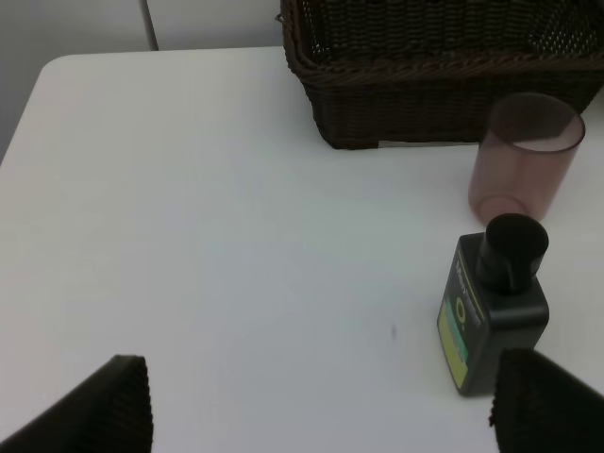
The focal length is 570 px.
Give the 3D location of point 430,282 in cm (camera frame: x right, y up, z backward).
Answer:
(10.1, -4.6, -44.7)

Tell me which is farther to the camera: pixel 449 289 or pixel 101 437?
pixel 449 289

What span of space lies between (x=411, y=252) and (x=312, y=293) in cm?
9.0

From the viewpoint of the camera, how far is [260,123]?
22.71 inches

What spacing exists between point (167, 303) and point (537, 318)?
0.262 metres

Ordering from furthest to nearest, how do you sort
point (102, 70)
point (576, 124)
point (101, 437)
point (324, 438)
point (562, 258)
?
1. point (102, 70)
2. point (562, 258)
3. point (576, 124)
4. point (324, 438)
5. point (101, 437)

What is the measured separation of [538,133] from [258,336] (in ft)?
0.867

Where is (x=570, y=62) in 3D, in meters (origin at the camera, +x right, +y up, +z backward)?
(0.211, 0.126, -0.454)

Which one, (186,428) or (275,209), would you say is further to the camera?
(275,209)

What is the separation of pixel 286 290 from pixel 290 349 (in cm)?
5.1

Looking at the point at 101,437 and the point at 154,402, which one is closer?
the point at 101,437

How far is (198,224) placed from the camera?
19.32 inches

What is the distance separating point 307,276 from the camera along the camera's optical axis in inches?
17.82

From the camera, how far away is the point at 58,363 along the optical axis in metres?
0.409

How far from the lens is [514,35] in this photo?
2.073 ft

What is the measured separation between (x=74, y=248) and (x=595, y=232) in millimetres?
429

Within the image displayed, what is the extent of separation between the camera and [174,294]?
1.457ft

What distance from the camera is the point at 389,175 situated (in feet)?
1.721

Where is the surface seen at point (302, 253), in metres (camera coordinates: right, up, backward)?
(0.002, -0.024, -0.468)

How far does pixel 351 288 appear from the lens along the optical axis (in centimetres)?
44.5

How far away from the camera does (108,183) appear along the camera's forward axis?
52.5cm

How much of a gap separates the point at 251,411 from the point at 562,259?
0.886 feet

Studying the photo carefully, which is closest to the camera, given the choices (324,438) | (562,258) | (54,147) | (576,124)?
(324,438)
